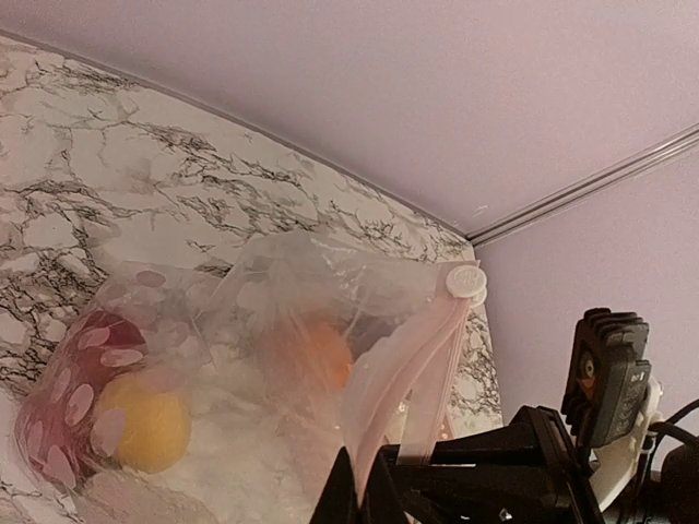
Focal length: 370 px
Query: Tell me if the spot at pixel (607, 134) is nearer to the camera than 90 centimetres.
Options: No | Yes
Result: Yes
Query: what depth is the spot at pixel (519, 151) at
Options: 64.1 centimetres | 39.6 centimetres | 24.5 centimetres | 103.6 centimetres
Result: 64.1 centimetres
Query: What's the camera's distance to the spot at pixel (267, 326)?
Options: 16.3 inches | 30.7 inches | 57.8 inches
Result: 16.3 inches
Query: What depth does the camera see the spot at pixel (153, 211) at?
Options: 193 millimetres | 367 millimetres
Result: 367 millimetres
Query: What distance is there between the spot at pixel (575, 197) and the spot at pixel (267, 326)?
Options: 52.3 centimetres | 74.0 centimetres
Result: 74.0 centimetres
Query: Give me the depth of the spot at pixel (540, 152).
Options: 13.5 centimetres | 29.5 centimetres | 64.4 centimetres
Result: 64.4 centimetres
